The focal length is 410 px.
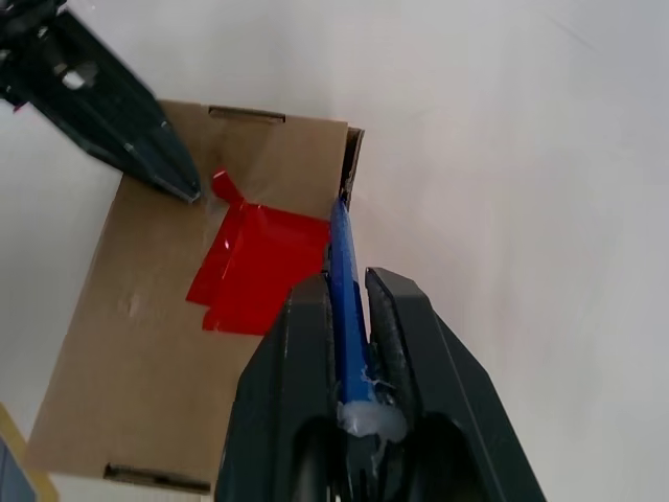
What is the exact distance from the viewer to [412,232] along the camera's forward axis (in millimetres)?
218

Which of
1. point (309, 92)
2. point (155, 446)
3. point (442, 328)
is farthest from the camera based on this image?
point (309, 92)

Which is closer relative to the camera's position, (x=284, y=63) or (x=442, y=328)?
(x=442, y=328)

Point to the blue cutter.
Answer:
(343, 245)

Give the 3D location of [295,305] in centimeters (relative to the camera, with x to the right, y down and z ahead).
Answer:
(-0.6, 1.0, 7.4)

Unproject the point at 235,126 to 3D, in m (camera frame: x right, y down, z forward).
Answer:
(-0.035, -0.048, 0.155)

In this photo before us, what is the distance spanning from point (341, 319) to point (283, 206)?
3.22 inches

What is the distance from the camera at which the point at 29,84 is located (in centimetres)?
13.5

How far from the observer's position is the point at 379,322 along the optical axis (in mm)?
75

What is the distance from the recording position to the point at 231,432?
2.27 inches

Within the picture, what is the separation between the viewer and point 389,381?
66 mm

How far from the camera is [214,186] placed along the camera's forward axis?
0.488ft

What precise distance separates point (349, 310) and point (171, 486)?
8.4 centimetres

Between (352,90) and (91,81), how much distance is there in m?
0.154

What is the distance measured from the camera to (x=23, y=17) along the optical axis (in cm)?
12.4

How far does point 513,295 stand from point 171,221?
0.165m

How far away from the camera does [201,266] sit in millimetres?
141

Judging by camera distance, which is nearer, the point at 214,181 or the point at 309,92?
the point at 214,181
